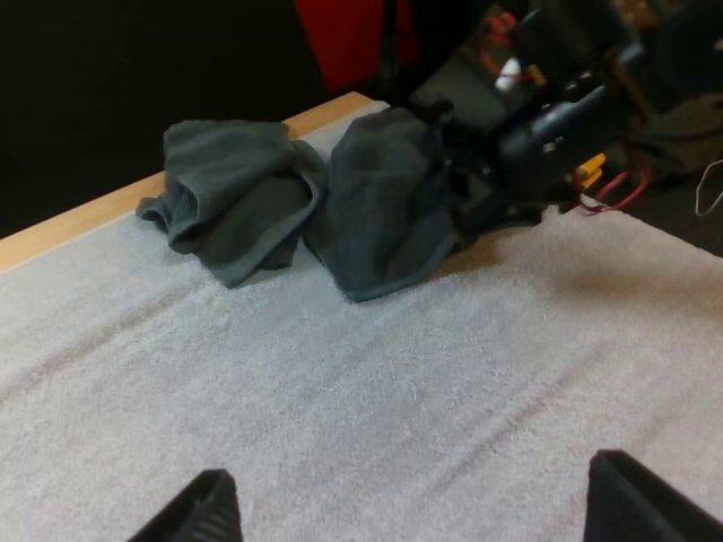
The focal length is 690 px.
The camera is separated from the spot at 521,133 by 45.9 centimeters.
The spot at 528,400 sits 46.6 centimeters from the camera.
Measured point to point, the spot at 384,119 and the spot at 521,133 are 24.7 centimeters apart.
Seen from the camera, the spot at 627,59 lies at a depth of 40.3 centimeters.
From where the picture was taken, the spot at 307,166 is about 62.3 centimeters away.
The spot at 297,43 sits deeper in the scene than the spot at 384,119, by 30.0 centimeters.
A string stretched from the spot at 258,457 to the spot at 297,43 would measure 71.7 centimeters.
